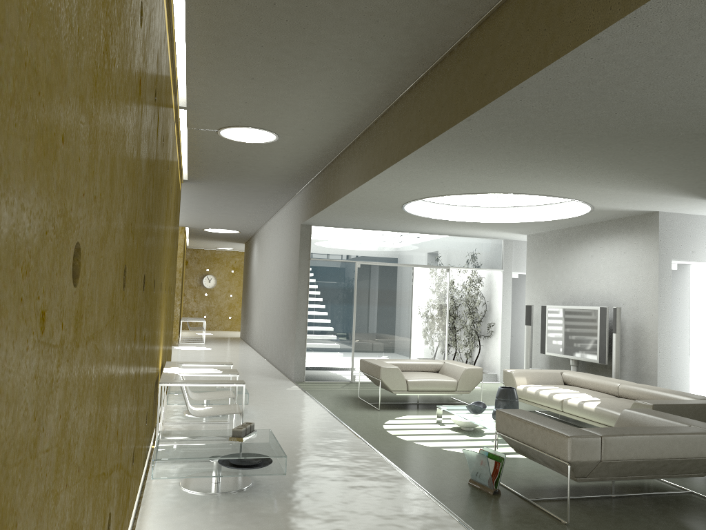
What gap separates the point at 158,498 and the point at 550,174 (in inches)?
174

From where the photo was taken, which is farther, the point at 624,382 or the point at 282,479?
the point at 624,382

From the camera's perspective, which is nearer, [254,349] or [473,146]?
[473,146]

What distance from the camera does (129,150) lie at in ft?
7.12

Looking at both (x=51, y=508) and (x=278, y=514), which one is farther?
(x=278, y=514)

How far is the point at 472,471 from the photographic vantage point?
4.79m

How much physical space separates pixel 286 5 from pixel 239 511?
331 centimetres

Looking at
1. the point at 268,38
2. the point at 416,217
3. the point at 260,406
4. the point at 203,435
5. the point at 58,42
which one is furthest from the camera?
the point at 416,217

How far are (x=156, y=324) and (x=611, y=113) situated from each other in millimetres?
3582

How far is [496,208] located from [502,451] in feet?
14.4

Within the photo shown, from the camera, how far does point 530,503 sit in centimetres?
441

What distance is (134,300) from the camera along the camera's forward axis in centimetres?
270

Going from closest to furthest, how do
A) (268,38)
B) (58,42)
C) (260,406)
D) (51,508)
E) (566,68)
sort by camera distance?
(58,42), (51,508), (566,68), (268,38), (260,406)

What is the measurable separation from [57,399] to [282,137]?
6317 mm

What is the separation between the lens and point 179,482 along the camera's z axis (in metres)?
4.57

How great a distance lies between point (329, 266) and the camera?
421 inches

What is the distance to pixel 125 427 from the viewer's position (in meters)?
2.64

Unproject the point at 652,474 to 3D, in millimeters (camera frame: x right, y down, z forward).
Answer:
(2123, 1483, 4332)

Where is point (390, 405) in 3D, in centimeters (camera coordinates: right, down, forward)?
(52, 193, 841)

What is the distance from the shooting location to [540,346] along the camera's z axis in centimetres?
976

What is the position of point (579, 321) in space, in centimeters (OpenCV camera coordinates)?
(328, 81, 885)

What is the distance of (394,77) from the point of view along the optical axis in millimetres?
5170

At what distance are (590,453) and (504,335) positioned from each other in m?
7.57
